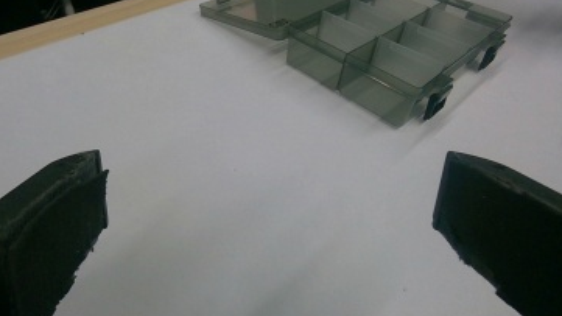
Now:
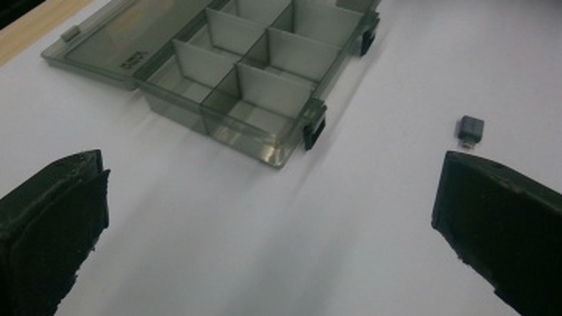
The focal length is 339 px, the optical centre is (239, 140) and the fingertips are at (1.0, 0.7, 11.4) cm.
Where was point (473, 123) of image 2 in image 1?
out of view
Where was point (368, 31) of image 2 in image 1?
[492, 47]
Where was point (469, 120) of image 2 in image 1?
out of view
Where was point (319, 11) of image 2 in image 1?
[451, 21]
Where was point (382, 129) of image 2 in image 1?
[494, 125]
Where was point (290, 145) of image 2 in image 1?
[412, 110]
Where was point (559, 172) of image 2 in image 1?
out of view
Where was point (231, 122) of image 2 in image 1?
[375, 71]
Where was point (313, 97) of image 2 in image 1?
[443, 74]
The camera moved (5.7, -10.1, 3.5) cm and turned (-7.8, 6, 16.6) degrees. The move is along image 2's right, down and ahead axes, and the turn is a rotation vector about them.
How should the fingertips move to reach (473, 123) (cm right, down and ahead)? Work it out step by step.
In image 1: out of view, so can't triangulate
Depth: about 25.0 cm
Right of the camera: about 17.4 cm
Down from the camera: about -1.2 cm
Offset = (right, down, depth) - fingertips = (17.4, -1.2, 25.0) - (1.0, 0.7, 11.4) = (16.4, -1.9, 13.6) cm
Is that point where the fingertips would close? no
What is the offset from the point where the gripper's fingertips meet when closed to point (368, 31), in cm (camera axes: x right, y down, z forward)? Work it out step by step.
In image 1: (492, 47)
Lens distortion: small
Corrected for the turn = (492, 47) rotated by (7.8, -6, -16.6) degrees = (412, -61)
Parallax in y = -61 - 31 = -92 px
Pixels from centre = -61 - 140 = -201 px
Depth = (focal length * move down - pixels from centre * move ahead) / parallax = (339 * (-10.1) - (-201) * 3.5) / (-92) = (-3423.9 - (-703.5)) / (-92) = -2720.4 / (-92) = 29.6 cm
Right of the camera = (x - centre x) * depth / focal length = (368 - 239) * 29.6 / 339 = 11.3 cm
Down from the camera = (y - centre y) * depth / focal length = (31 - 140) * 29.6 / 339 = -9.5 cm
Offset = (right, down, depth) - fingertips = (11.3, -9.5, 29.6) - (1.0, 0.7, 11.4) = (10.3, -10.2, 18.2) cm
Is that point where the fingertips would close? no
